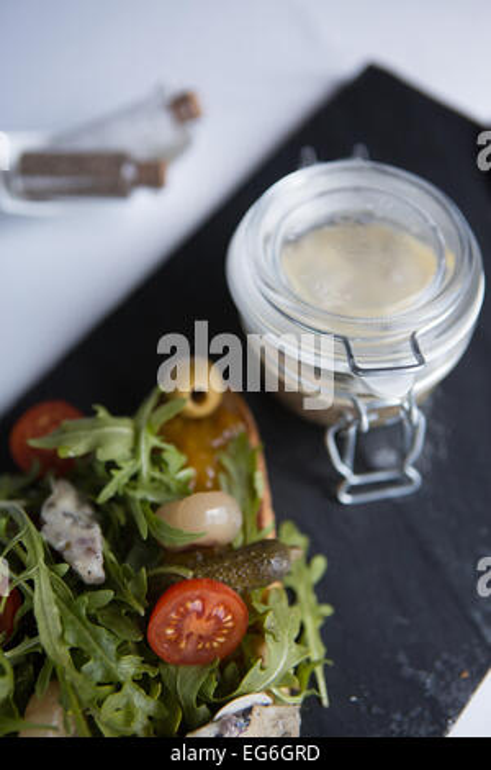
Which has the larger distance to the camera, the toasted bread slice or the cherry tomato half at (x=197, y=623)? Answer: the toasted bread slice
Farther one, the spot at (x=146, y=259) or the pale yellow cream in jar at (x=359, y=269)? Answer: the spot at (x=146, y=259)
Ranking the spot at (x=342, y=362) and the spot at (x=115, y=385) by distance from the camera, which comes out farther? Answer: the spot at (x=115, y=385)
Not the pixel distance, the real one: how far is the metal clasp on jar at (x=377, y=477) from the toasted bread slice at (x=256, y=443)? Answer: about 0.045 meters
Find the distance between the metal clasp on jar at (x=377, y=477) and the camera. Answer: about 0.414 meters
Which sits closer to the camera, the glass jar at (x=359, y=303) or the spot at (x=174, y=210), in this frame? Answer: the glass jar at (x=359, y=303)
